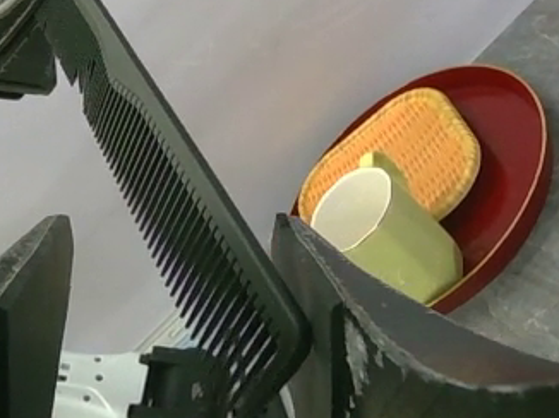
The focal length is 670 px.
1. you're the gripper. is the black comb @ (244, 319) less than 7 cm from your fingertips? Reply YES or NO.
YES
